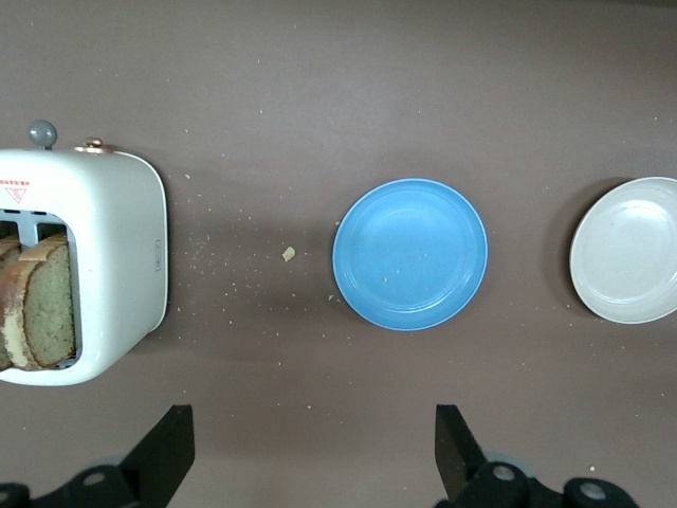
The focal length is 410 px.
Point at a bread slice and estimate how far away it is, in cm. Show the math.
Position in the image: (36, 301)
Opposite edges: (31, 248), (40, 368)
Span in pixels = sqrt((40 - 31)**2 + (368 - 248)**2) = 120 px
Actual span ~ 10.0 cm
Distance = focal length * actual span / span in pixels = 410 * 10.0 / 120 = 34.2 cm
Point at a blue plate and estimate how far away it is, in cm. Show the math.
Position in the image: (409, 243)
Opposite edges: (333, 255), (487, 255)
Span in pixels = 487 - 333 = 154 px
Actual span ~ 19.8 cm
Distance = focal length * actual span / span in pixels = 410 * 19.8 / 154 = 52.7 cm
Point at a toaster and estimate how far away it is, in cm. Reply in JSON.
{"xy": [97, 193], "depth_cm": 36.4}
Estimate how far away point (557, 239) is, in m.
0.552
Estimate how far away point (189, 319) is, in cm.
55.1
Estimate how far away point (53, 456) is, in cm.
58.7
